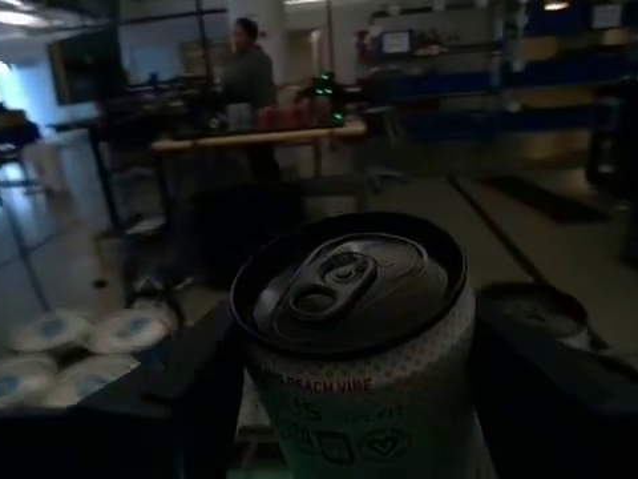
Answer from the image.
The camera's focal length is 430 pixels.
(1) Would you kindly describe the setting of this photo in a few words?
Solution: A dim workshop or lab
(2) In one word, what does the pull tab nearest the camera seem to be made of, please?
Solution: Metal
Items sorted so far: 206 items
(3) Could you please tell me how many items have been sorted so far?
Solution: So far, 206 items have been sorted.
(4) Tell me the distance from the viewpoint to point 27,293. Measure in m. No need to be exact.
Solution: 2.5 m
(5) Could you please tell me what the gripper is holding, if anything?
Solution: A drink can
